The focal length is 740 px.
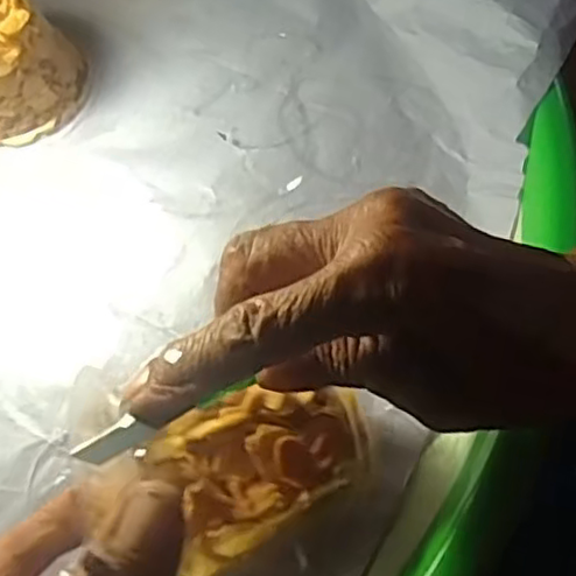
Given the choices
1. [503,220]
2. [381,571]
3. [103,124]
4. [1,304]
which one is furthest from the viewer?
[103,124]

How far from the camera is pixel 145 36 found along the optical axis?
421mm

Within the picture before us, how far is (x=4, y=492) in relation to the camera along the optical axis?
0.324 metres

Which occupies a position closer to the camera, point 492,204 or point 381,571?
point 381,571

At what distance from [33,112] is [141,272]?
0.381 ft

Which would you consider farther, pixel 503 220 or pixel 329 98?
pixel 329 98

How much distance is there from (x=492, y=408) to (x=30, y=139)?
0.291 metres

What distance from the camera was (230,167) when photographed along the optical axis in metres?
0.368

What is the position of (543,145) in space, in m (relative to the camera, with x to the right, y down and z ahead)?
(0.113, -0.063, 0.312)

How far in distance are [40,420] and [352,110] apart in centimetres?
20.2

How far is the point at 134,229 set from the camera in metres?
0.363

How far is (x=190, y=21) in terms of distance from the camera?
41.8 cm

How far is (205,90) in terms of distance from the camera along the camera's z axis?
39.3 cm

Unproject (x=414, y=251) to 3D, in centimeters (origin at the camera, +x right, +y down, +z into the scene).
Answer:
(3.5, -1.0, 20.1)

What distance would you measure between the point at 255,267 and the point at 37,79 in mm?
217

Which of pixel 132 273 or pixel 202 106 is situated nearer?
pixel 132 273

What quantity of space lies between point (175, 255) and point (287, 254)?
0.130m

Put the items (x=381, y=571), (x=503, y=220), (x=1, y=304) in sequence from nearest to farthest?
(x=381, y=571) → (x=503, y=220) → (x=1, y=304)

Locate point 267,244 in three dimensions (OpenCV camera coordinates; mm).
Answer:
(-6, -15, 234)

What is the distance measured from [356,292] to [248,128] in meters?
0.199

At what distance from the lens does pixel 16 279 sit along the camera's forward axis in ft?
1.213

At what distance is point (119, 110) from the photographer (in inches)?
15.89

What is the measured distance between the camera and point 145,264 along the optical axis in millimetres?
353
